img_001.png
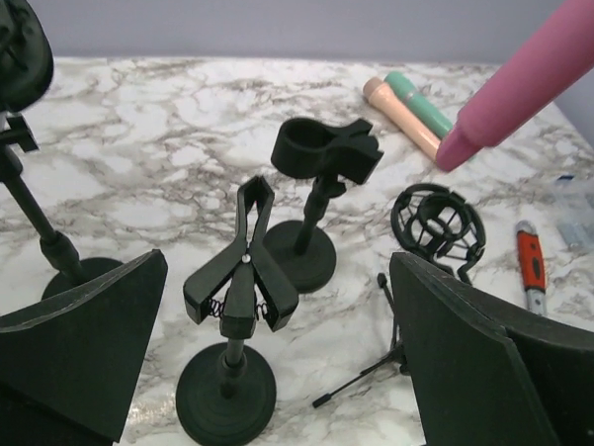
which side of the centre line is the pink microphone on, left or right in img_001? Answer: right
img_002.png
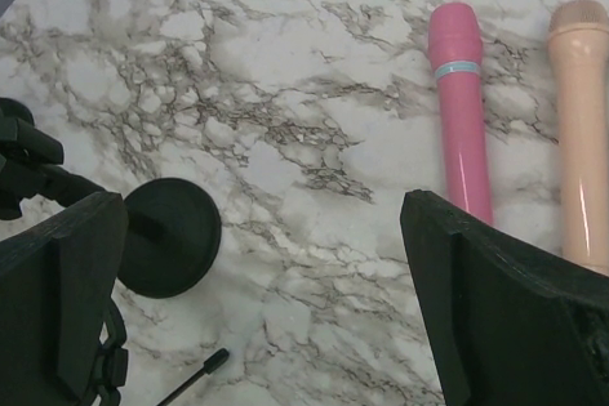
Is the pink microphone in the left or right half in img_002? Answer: right
